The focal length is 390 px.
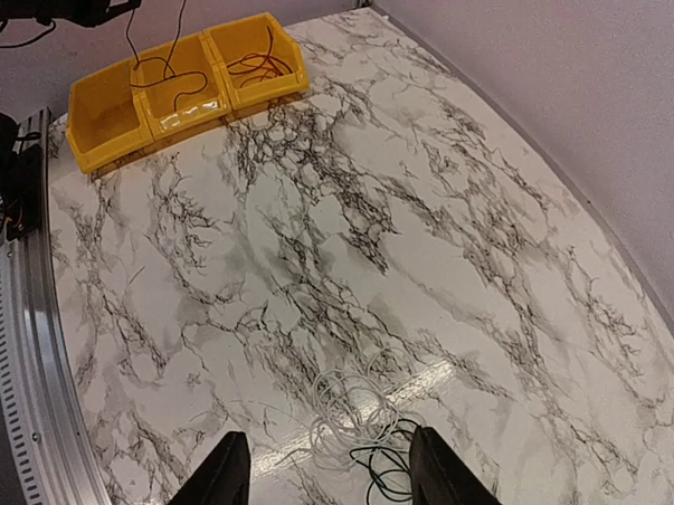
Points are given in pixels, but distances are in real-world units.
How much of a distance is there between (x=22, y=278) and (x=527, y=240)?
684 mm

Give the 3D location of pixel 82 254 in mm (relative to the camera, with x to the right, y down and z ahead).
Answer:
(-336, 2, 432)

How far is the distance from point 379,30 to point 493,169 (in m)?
0.386

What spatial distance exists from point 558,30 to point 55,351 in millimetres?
776

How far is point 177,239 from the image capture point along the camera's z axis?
1.458 feet

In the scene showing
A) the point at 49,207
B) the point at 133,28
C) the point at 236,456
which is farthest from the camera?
the point at 133,28

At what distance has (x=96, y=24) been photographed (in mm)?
329

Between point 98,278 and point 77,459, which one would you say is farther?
point 98,278

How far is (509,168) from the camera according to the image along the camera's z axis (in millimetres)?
508

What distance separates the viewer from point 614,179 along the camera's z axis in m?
0.440

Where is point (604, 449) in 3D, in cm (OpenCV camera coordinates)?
(30.6, 22.4, 32.7)

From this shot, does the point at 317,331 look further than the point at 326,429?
Yes

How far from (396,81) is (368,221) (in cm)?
28.8

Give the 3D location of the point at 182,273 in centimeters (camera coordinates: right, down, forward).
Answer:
(-17.9, 2.4, 42.3)

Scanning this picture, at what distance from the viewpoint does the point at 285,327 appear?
1.300 ft

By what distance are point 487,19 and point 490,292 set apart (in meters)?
0.435

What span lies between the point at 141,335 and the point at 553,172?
0.598m

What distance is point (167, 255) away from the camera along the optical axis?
1.424 feet

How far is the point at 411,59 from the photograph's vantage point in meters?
0.625

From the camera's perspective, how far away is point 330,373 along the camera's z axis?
1.228 ft

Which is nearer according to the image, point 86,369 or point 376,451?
point 376,451

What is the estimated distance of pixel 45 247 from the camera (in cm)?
43.8

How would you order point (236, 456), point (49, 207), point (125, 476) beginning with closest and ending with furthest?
point (236, 456), point (125, 476), point (49, 207)
